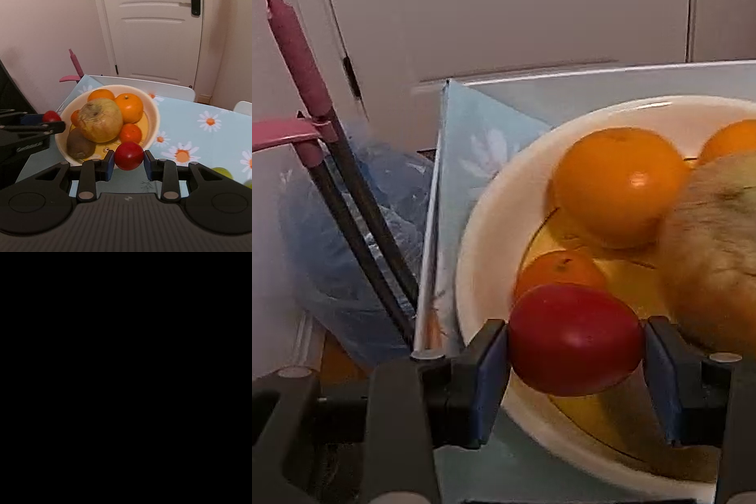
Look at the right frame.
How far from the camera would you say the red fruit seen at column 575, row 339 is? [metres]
0.142m
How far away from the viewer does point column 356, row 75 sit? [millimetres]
1307mm
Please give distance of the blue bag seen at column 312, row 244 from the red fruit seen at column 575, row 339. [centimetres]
81.1cm
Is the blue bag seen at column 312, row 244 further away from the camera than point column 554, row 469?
Yes
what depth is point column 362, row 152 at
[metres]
0.859m
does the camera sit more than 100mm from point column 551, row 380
Yes
